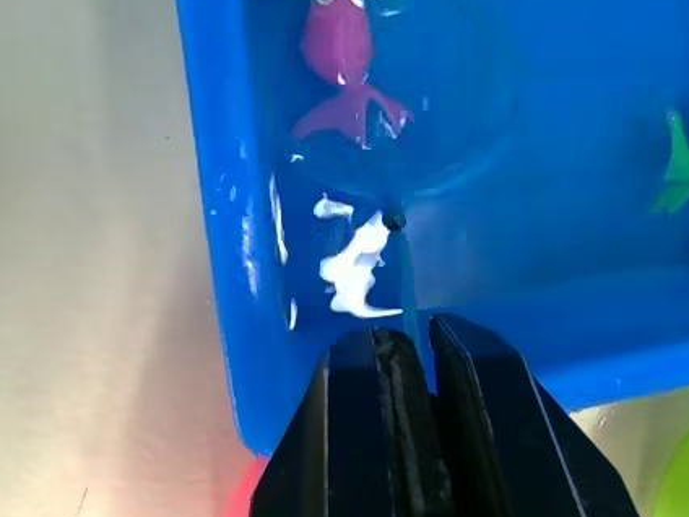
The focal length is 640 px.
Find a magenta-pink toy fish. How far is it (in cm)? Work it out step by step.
Location: (338, 41)
Edge pixels: (350, 139), (363, 0)
Span in pixels = √((363 − 350)² + (139 − 0)²) = 140 px
True span ≈ 3.4 cm
Distance from the camera = focal length × true span ÷ span in pixels = 640 × 3.4 ÷ 140 = 15.5 cm
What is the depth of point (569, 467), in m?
0.06
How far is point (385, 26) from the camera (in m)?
0.16
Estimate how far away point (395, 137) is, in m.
0.17
